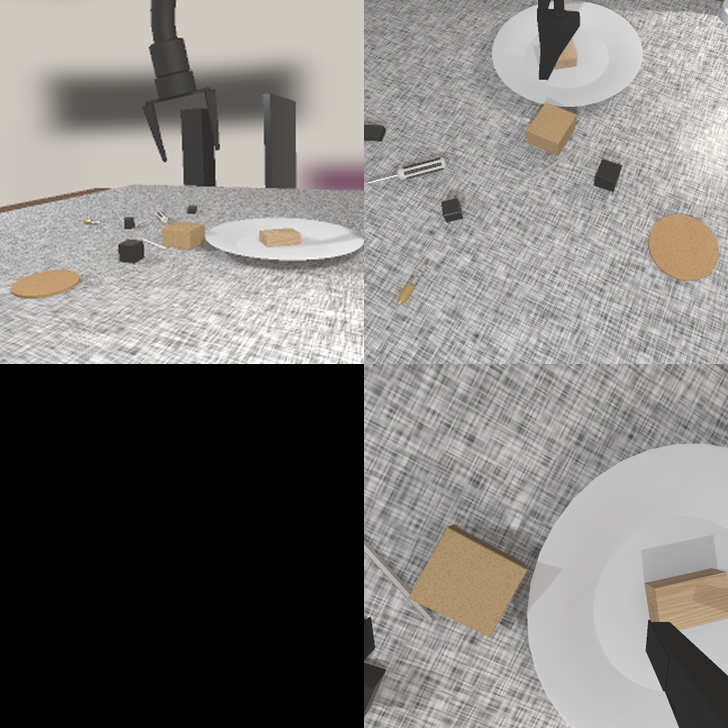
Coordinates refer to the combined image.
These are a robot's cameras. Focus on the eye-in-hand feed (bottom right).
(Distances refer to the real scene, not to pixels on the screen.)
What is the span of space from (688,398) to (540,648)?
23.4 centimetres

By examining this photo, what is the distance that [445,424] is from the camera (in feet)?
0.901

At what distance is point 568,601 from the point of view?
29.0cm

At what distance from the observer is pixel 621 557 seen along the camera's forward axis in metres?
0.301

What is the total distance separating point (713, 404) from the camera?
30.3 cm

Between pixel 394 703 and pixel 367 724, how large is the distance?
2.5cm

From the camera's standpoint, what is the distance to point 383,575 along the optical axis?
0.916 feet

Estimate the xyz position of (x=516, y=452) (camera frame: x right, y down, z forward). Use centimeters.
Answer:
(-2.2, -7.2, 28.4)

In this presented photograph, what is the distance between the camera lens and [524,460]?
0.286 metres

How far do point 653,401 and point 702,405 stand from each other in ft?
0.143

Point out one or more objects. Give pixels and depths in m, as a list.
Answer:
- box [469,581]: 0.253 m
- plate [657,540]: 0.304 m

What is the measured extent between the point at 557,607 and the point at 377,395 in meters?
0.202

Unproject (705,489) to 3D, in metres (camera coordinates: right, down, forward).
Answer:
(0.130, -0.046, 0.298)

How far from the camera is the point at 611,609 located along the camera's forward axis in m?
0.304

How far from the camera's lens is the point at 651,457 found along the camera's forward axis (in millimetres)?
279
